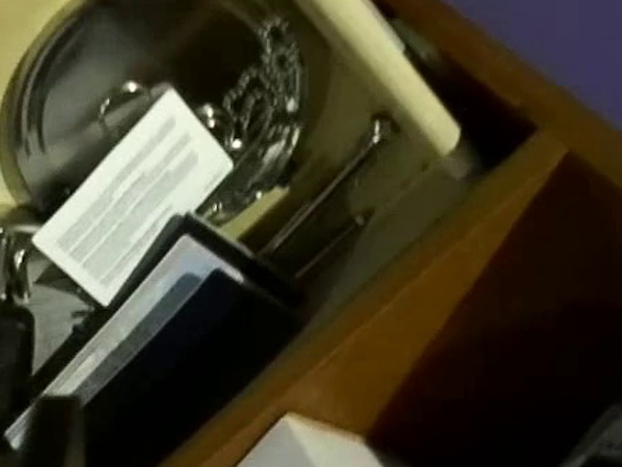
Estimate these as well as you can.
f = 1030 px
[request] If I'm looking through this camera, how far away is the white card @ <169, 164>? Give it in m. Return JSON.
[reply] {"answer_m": 0.433}
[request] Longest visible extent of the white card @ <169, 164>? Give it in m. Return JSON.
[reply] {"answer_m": 0.085}
